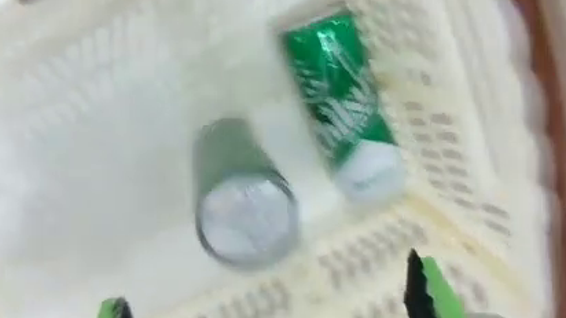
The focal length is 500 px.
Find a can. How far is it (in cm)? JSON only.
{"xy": [322, 44], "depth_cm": 29.6}
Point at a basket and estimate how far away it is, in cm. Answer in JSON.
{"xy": [11, 192], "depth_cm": 34.7}
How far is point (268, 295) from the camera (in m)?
0.36
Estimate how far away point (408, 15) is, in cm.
23.9
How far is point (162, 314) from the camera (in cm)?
39.3
